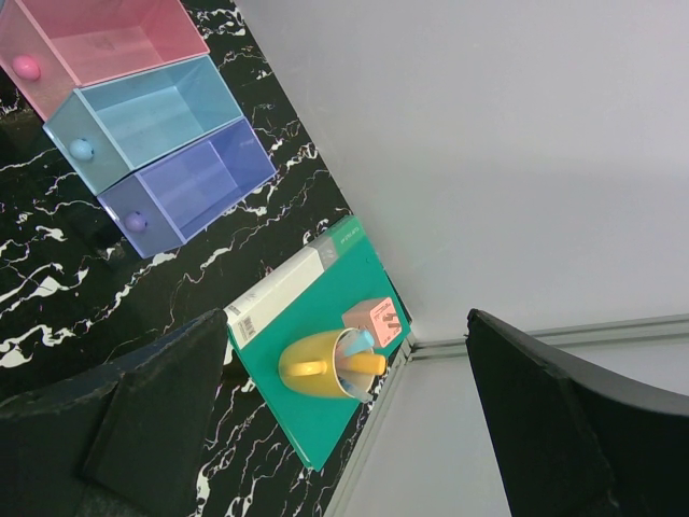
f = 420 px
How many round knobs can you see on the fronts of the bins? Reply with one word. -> Three
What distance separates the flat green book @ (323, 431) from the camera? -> 57.0 cm
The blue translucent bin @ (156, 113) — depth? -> 46.9 cm
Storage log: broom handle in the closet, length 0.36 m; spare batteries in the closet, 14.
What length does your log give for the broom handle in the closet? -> The log gives the broom handle's length as 0.36 m.
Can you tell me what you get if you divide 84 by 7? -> 84 divided by 7 is 12.
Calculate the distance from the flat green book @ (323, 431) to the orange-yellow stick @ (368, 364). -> 13.7 cm
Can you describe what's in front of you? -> Colorful open bins with round knobs sit on a black marbled surface near a green book that holds a yellow mug and a small pink cube, with a pale wall to the right and dark gripper fingers at the bottom.
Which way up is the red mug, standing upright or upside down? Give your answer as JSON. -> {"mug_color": "yellow", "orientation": "upright", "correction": "The mug is yellow, not red."}
